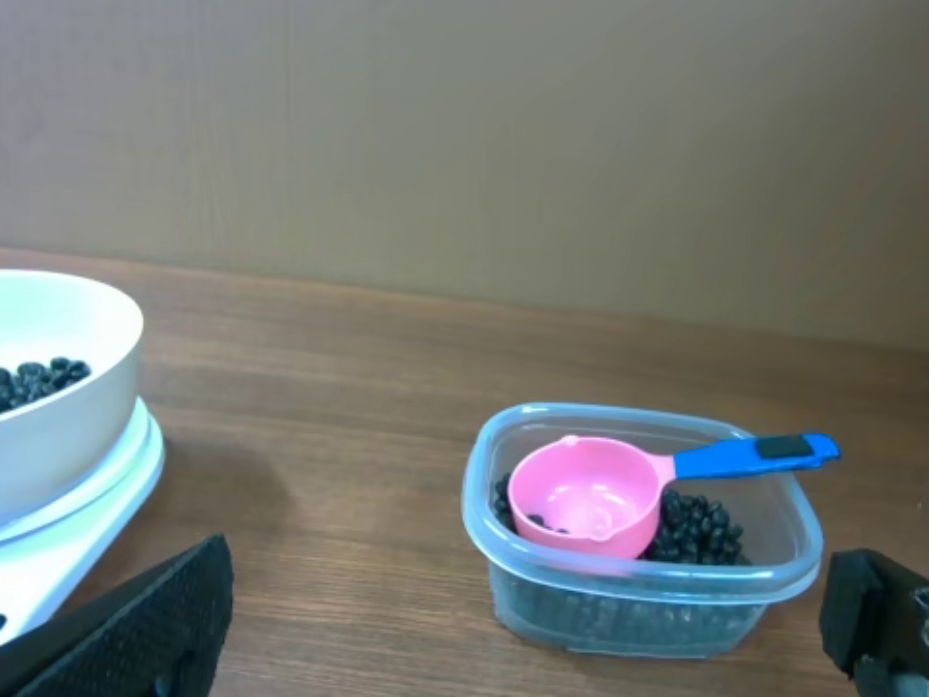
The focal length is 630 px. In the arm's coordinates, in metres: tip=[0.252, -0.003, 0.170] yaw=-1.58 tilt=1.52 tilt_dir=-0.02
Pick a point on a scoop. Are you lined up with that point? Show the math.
Scoop: at (589, 483)
Spot straight below the gripper: below the picture
Gap right in the picture: about 0.042 m
Gap up in the picture: about 0.186 m
Picture right, in the arm's axes = (cos(yaw), sin(yaw)) = (cos(-1.58), sin(-1.58)) = (-0.009, -1.000)
Picture up, in the arm's axes = (-sin(yaw), cos(yaw)) = (1.000, -0.009)
Move = gap right * picture right + gap up * picture up = 0.042 * (-0.009, -1.000) + 0.186 * (1.000, -0.009) = (0.186, -0.044) m
Target = tip + move = (0.252, -0.003) + (0.186, -0.044) = (0.438, -0.047) m
Length of the move = sqrt(0.186^2 + (-0.044)^2) = 0.191 m
Lined up (within 0.02 m)? 0.191 >= 0.02, so no
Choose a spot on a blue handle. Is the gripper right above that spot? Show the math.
Blue handle: at (773, 454)
Spot straight below the gripper: below the picture
Gap right in the picture: about 0.125 m
Gap up in the picture: about 0.176 m
Picture right, in the arm's axes = (cos(yaw), sin(yaw)) = (cos(-1.58), sin(-1.58)) = (-0.009, -1.000)
Picture up, in the arm's axes = (-sin(yaw), cos(yaw)) = (1.000, -0.009)
Move = gap right * picture right + gap up * picture up = 0.125 * (-0.009, -1.000) + 0.176 * (1.000, -0.009) = (0.175, -0.127) m
Target = tip + move = (0.252, -0.003) + (0.175, -0.127) = (0.427, -0.130) m
Length of the move = sqrt(0.175^2 + (-0.127)^2) = 0.216 m
Lined up (within 0.02 m)? 0.216 >= 0.02, so no
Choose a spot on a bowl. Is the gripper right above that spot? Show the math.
Bowl: at (8, 318)
Spot straight below the gripper: below the picture
Gap right in the picture: about -0.282 m
Gap up in the picture: about 0.242 m
Picture right, in the arm's axes = (cos(yaw), sin(yaw)) = (cos(-1.58), sin(-1.58)) = (-0.009, -1.000)
Picture up, in the arm's axes = (-sin(yaw), cos(yaw)) = (1.000, -0.009)
Move = gap right * picture right + gap up * picture up = -0.282 * (-0.009, -1.000) + 0.242 * (1.000, -0.009) = (0.245, 0.280) m
Target = tip + move = (0.252, -0.003) + (0.245, 0.280) = (0.497, 0.277) m
Length of the move = sqrt(0.245^2 + 0.280^2) = 0.372 m
Lined up (within 0.02 m)? 0.372 >= 0.02, so no
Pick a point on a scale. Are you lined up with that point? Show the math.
Scale: at (4, 572)
Spot straight below the gripper: below the picture
Gap right in the picture: about -0.208 m
Gap up in the picture: about 0.120 m
Picture right, in the arm's axes = (cos(yaw), sin(yaw)) = (cos(-1.58), sin(-1.58)) = (-0.009, -1.000)
Picture up, in the arm's axes = (-sin(yaw), cos(yaw)) = (1.000, -0.009)
Move = gap right * picture right + gap up * picture up = -0.208 * (-0.009, -1.000) + 0.120 * (1.000, -0.009) = (0.122, 0.207) m
Target = tip + move = (0.252, -0.003) + (0.122, 0.207) = (0.374, 0.204) m
Length of the move = sqrt(0.122^2 + 0.207^2) = 0.240 m
Lined up (within 0.02 m)? 0.240 >= 0.02, so no
